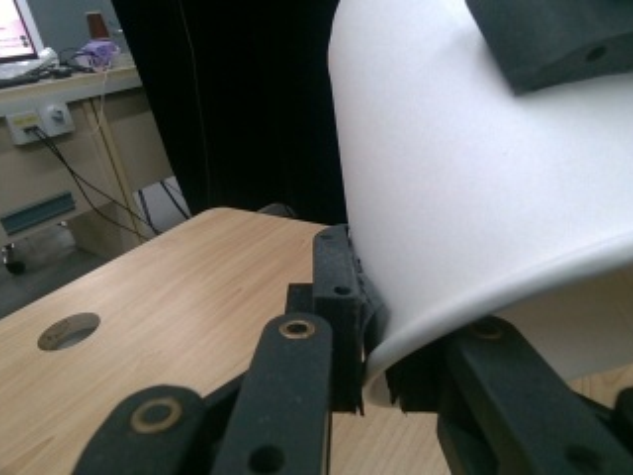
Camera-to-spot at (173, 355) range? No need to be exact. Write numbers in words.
Thirty-two centimetres
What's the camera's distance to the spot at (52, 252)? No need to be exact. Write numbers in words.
One hundred ninety centimetres
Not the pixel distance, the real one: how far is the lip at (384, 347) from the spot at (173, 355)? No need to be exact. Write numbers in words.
Twenty-eight centimetres
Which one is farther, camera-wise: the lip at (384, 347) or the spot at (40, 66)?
The spot at (40, 66)
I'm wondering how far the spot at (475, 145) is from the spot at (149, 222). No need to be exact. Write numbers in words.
One hundred seventy-six centimetres
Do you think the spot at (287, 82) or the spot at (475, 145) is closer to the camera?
The spot at (475, 145)
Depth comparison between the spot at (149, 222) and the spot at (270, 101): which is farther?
The spot at (149, 222)
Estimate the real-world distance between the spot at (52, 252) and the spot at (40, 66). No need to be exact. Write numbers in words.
Eighty-one centimetres
